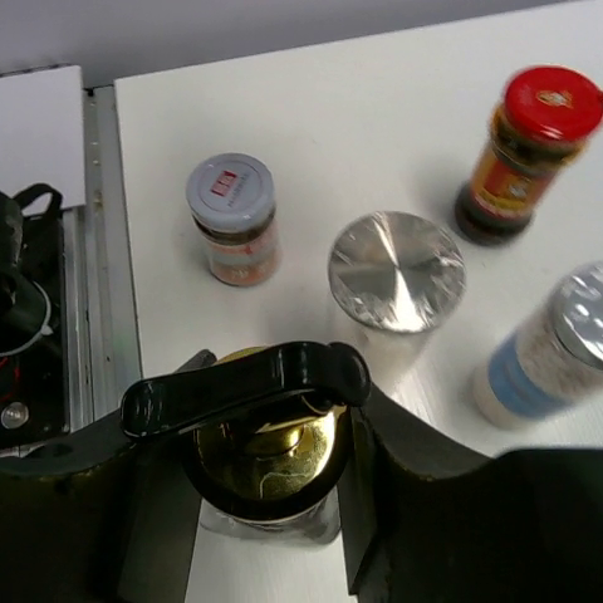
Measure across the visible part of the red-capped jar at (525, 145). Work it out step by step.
Physical span ≈ 14.1 cm
Edges: (466, 235), (575, 72)
Span in pixels = √((575 - 466)² + (235 - 72)²) = 196 px
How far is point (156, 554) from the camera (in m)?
0.082
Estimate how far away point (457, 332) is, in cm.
39.5
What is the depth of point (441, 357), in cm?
38.6
